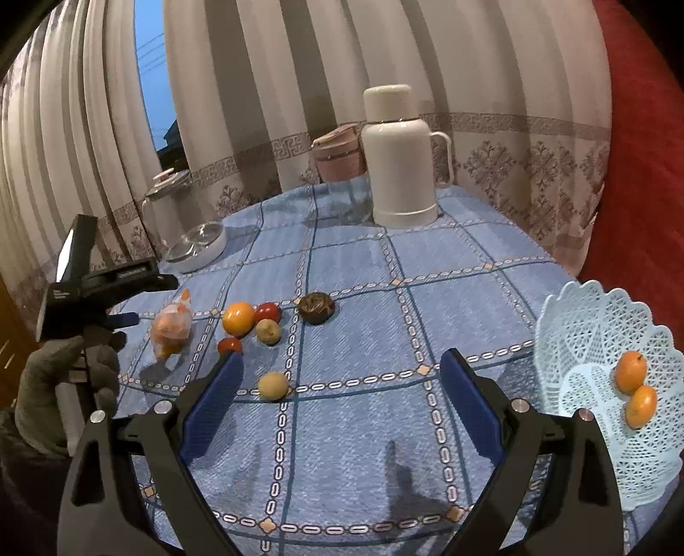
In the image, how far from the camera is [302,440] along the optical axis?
0.183m

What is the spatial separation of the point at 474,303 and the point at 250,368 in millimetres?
253

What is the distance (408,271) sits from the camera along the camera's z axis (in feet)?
1.079

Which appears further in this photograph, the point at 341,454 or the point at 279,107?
the point at 279,107

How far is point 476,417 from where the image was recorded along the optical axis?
0.238 feet

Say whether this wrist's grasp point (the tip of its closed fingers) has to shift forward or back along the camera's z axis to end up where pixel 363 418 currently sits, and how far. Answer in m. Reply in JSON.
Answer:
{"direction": "forward", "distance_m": 0.061}

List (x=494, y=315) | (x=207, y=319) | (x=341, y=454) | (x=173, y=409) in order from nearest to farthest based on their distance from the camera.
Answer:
(x=173, y=409)
(x=341, y=454)
(x=494, y=315)
(x=207, y=319)

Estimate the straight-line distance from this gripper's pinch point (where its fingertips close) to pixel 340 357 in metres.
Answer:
0.123

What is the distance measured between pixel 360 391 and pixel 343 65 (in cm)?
61.7

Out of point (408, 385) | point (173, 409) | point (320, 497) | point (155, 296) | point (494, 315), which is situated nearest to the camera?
point (173, 409)

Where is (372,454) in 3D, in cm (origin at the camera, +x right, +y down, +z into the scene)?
(2.5, 12.9, 16.3)

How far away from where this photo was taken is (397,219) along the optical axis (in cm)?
43.3

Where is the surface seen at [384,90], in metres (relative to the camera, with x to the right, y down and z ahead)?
(0.071, -0.291, 0.323)

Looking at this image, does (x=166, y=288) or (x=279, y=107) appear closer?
(x=166, y=288)

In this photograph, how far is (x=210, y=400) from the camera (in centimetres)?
7.9

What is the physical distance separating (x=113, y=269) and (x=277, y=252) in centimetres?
29.5

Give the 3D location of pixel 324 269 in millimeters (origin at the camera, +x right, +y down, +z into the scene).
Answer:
(-21, -15, 372)

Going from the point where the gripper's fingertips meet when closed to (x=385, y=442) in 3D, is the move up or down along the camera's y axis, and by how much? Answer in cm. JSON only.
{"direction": "down", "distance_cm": 8.6}

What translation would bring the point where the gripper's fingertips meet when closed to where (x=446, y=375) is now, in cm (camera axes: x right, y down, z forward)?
(4.5, 0.5, -2.7)

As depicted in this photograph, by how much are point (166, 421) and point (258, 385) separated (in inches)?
6.54

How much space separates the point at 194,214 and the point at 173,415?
0.612m

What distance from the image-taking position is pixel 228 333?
292 mm

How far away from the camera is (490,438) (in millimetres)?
61

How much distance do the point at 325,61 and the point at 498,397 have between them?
643 mm

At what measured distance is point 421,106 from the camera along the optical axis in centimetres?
53.1

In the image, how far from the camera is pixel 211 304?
1.188 feet

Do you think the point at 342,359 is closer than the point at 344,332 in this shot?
Yes
